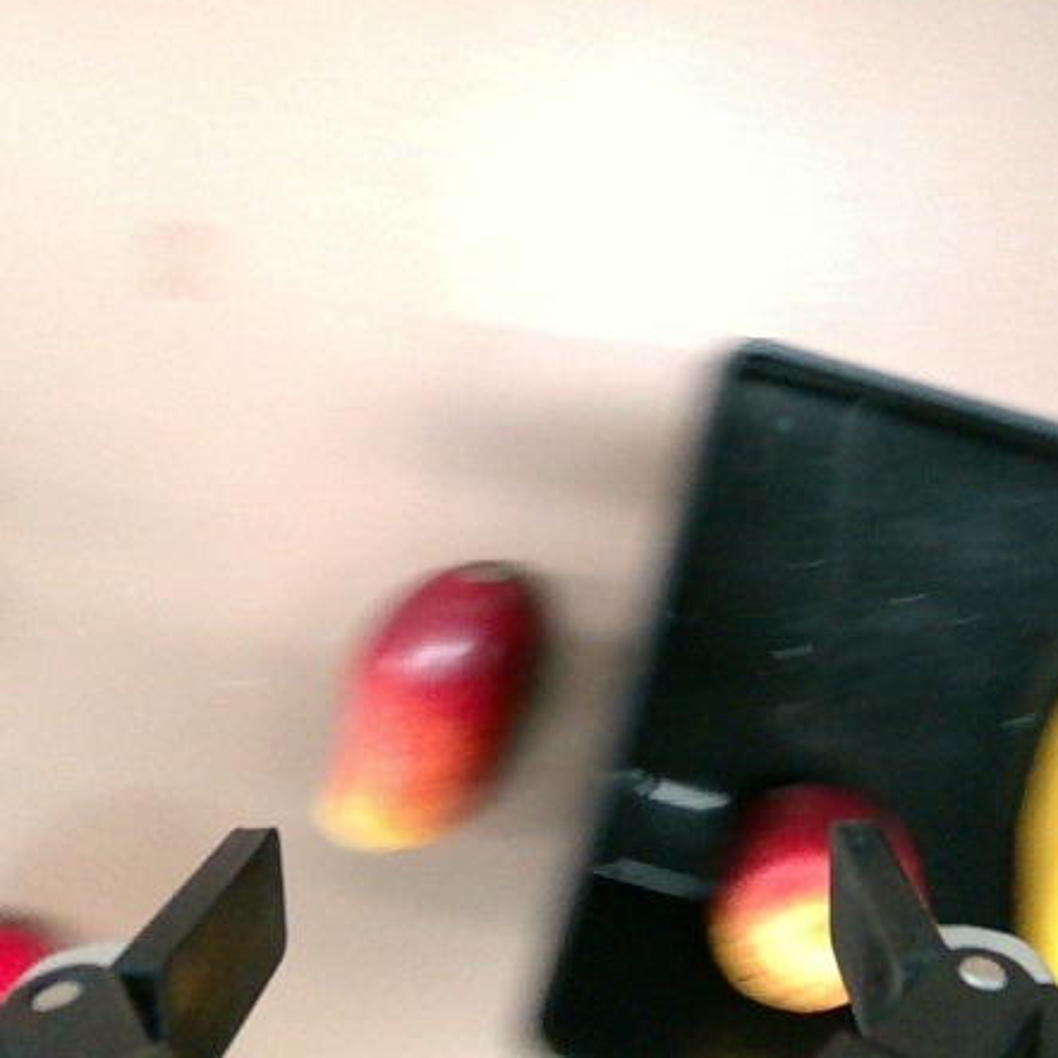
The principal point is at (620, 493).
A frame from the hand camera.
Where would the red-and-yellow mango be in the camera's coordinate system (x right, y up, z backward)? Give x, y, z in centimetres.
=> -6.4, -7.3, -32.5
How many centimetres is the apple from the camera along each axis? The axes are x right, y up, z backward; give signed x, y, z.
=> 6.2, -13.9, -32.2
